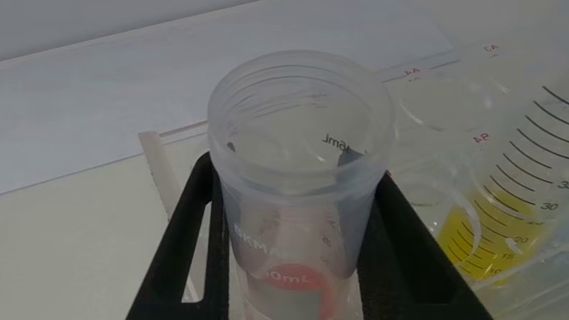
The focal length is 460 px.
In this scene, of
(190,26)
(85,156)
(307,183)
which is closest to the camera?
(307,183)

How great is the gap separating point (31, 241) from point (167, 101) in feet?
0.337

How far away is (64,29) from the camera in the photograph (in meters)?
0.286

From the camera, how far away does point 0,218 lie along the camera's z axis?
20.1cm

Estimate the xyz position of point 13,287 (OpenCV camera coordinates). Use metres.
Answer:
(-0.114, 0.053, 0.180)

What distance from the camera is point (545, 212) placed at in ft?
0.416

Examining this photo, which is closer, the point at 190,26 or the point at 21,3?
the point at 21,3

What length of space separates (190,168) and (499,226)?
14.2 cm

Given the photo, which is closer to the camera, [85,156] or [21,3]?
[85,156]

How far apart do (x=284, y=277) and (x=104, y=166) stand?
15.0 centimetres

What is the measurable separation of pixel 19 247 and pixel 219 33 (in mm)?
177

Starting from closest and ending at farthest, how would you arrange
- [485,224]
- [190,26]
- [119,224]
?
[485,224]
[119,224]
[190,26]

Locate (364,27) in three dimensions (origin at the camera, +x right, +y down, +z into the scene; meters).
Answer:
(0.052, -0.087, 0.311)

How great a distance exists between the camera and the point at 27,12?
0.269 m

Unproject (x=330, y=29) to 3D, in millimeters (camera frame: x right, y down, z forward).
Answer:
(29, -85, 306)

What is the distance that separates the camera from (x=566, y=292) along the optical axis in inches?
7.65

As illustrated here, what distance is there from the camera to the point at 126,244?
196mm

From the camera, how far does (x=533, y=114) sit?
0.112 metres

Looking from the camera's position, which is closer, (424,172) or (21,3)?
(424,172)

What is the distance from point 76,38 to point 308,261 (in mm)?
260

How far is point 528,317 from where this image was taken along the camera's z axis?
18.6cm

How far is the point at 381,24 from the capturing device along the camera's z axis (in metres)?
0.313

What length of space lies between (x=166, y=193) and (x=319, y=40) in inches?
5.83
